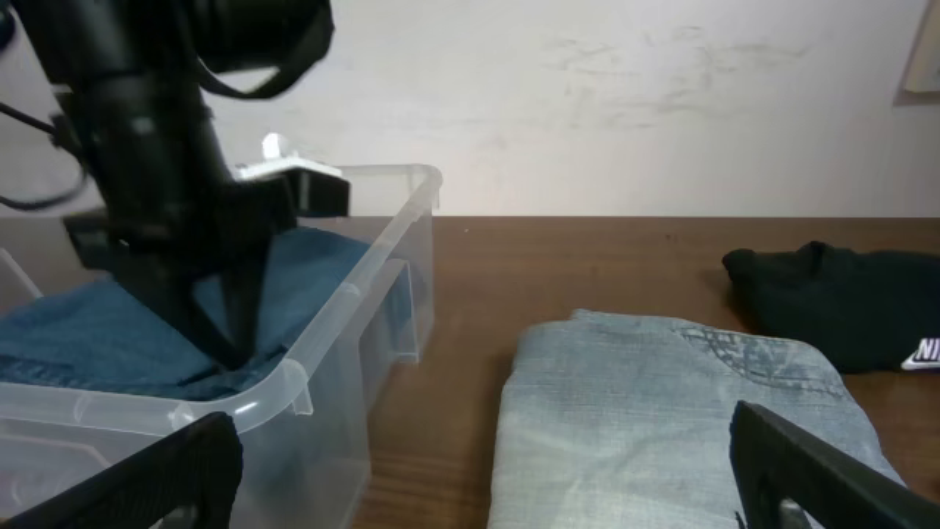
If the photo were mistakenly rotated 180 degrees and then flipped top-to-bottom, which side of centre would the container near (74, 431) be on, left or right? Answer: Right
Which way must the camera pan, left or right, for the container near (74, 431) to arrive at the middle of the frame? Answer: Left
